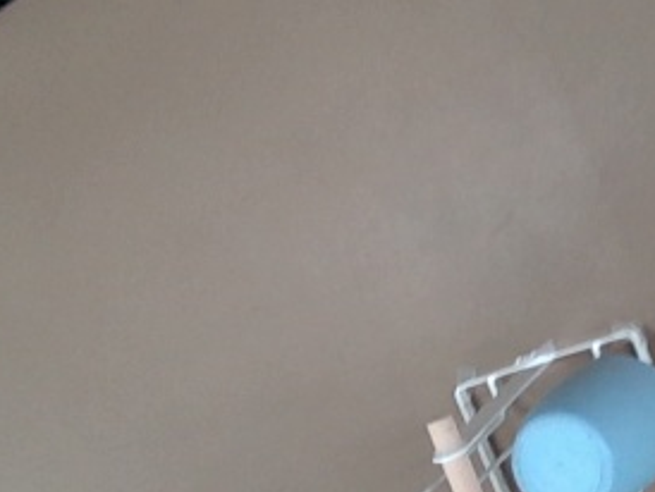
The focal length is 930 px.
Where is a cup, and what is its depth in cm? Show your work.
Pixel: (596, 440)
Edges: (557, 388), (639, 490)
Size in pixels = √((639 − 557)² + (490 − 388)²) = 131 px
Actual size ≈ 6.4 cm
Distance = focal length × actual size / size in pixels = 930 × 6.4 / 131 = 45.4 cm
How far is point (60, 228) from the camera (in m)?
0.762
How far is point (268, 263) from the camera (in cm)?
69.1
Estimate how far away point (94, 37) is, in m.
0.715
